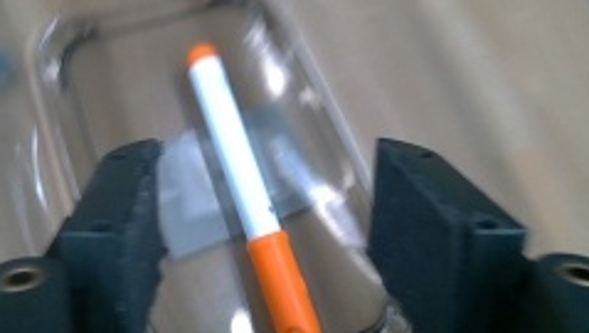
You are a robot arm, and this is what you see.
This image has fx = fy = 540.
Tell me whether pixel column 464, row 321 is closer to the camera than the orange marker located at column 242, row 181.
Yes
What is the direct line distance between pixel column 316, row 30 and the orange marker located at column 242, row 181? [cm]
10 centimeters
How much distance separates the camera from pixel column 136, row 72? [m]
0.24 meters
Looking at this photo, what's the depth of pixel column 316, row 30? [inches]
11 inches
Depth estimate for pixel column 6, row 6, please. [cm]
23 centimeters
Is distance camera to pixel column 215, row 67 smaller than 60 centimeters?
Yes
